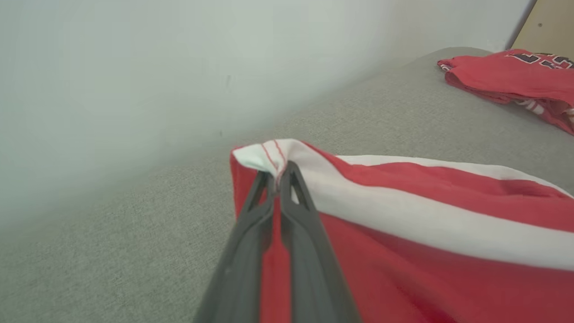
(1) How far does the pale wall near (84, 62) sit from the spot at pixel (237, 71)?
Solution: 20.6 centimeters
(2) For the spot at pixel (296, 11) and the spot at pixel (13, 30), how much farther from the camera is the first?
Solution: 20.3 centimeters
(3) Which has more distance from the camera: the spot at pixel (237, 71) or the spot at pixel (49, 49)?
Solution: the spot at pixel (237, 71)
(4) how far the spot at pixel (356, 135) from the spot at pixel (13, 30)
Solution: 37.5 centimeters
